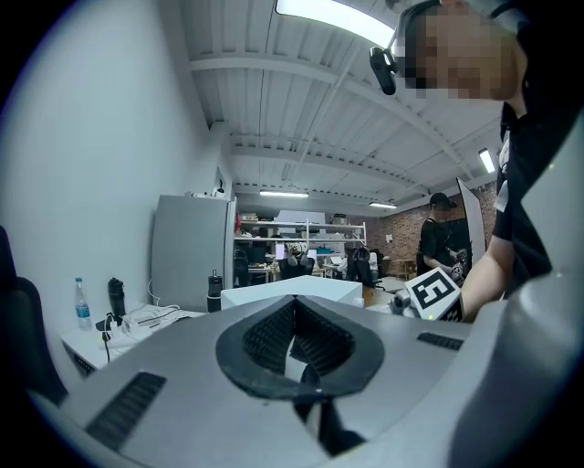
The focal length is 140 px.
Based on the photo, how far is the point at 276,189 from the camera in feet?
12.80

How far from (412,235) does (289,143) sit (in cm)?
469.4

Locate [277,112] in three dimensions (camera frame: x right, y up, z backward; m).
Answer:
(-0.197, 1.561, -1.537)

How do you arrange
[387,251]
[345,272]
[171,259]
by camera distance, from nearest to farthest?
[171,259], [345,272], [387,251]

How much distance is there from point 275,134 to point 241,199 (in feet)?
7.82

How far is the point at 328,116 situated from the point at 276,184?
230.2 cm

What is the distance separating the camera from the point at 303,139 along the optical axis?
6.702ft

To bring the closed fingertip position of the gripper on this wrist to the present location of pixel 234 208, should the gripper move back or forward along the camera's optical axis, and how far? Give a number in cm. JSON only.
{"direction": "forward", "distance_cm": 80.4}

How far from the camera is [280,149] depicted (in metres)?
2.30

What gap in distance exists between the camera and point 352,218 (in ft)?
16.00

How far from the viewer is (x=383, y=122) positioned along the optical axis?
4.877ft

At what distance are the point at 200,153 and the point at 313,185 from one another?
290.3cm

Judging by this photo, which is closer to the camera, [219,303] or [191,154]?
[219,303]

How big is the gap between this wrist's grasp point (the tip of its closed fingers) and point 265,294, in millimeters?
346

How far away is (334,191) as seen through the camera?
403.5 centimetres

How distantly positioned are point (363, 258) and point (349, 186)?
2.76 metres

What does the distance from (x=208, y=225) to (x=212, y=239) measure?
0.329ft

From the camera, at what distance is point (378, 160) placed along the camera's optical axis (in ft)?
7.84

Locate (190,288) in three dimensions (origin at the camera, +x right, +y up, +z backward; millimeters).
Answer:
(-654, -383, -726)

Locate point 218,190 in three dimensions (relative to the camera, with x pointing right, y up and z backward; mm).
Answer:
(-622, 321, -1062)

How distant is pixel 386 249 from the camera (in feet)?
15.37

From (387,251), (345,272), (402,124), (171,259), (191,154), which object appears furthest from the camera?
(387,251)

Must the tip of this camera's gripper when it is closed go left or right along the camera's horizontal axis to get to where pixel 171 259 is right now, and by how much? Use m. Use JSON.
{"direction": "left", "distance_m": 0.783}

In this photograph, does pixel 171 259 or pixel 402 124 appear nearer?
pixel 171 259

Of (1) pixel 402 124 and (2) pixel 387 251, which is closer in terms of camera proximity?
(1) pixel 402 124

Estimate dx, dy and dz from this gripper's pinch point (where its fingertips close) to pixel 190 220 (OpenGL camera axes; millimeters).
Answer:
(-679, 105, -677)

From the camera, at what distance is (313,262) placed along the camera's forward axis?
1971 mm
